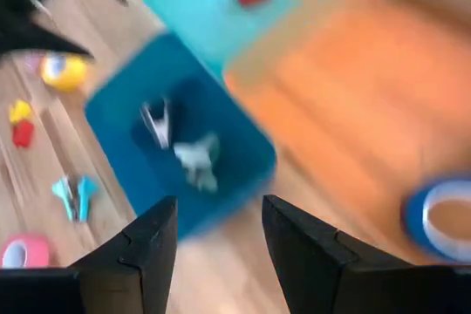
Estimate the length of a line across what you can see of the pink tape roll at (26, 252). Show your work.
True span ≈ 6.1 cm
Opposite edges: (2, 251), (49, 251)
Span in the image = 49 - 2 = 47 px
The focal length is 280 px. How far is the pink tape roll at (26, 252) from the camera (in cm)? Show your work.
Distance from the camera = focal length × true span / span in the image = 280 × 6.1 / 47 = 36.3 cm
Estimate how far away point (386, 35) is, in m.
0.262
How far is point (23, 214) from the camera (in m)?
0.395
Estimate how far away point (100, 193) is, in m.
0.349
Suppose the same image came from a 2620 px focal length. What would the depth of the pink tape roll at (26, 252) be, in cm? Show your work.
Distance from the camera = focal length × true span / span in the image = 2620 × 6.1 / 47 = 340.0 cm
